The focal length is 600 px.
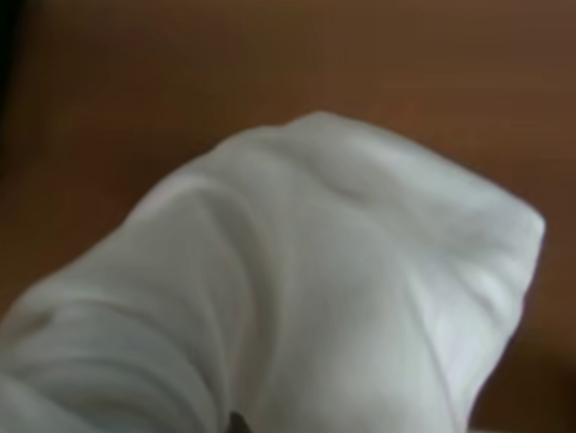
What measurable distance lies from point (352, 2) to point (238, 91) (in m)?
0.11

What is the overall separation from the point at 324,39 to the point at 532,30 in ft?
0.46

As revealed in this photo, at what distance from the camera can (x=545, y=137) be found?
16.50 inches

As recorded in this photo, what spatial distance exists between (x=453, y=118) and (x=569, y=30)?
0.317 ft

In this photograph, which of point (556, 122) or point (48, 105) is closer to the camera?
point (556, 122)

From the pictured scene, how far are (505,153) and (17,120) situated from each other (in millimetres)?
382

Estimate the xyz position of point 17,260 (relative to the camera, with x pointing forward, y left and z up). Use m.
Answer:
(0.446, 0.214, -0.035)

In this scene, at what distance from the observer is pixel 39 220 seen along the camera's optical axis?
0.45 metres

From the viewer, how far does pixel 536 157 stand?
0.42 metres

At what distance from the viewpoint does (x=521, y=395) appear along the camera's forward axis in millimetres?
371

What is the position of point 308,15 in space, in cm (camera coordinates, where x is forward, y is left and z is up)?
(47.5, -1.4, 15.6)

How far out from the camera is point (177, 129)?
46.2 cm

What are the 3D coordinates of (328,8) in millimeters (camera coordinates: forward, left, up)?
(474, -29, 161)

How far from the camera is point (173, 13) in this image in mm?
496

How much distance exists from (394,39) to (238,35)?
0.12 m

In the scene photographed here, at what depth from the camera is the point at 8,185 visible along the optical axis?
0.47 metres

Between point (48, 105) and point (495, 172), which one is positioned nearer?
point (495, 172)

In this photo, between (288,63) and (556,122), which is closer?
(556,122)

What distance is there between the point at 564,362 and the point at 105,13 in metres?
0.43

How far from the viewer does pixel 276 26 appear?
0.48m

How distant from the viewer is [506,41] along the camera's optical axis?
1.456 feet
